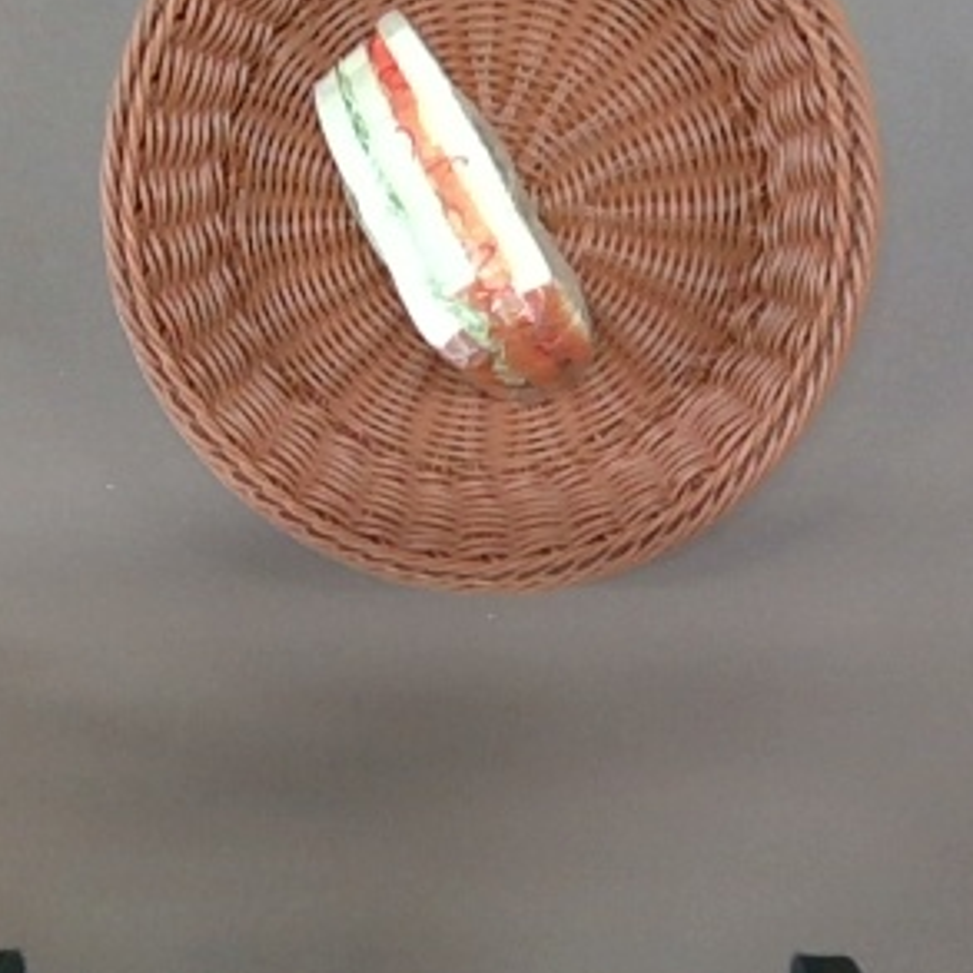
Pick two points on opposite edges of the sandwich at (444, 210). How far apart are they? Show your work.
Physical size ≈ 5.2 cm
Edges: (377, 250), (509, 173)
Size in pixels = sqrt((509 - 377)^2 + (250 - 173)^2) = 153 px
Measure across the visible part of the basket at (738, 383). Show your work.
Physical size ≈ 29.2 cm
Edges: (101, 187), (881, 187)
Size in pixels = 881 - 101 = 780 px
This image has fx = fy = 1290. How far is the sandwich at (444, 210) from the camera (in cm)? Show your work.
Distance = focal length * physical size / size in pixels = 1290 * 5.2 / 153 = 43.8 cm
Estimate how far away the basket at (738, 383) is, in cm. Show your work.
Distance = focal length * physical size / size in pixels = 1290 * 29.2 / 780 = 48.3 cm
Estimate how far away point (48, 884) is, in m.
0.627
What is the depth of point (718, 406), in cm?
52.3
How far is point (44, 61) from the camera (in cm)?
52.8
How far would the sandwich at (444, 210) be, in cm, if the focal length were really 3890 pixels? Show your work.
Distance = focal length * physical size / size in pixels = 3890 * 5.2 / 153 = 132.2 cm
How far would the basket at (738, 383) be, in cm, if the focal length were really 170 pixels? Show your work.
Distance = focal length * physical size / size in pixels = 170 * 29.2 / 780 = 6.4 cm
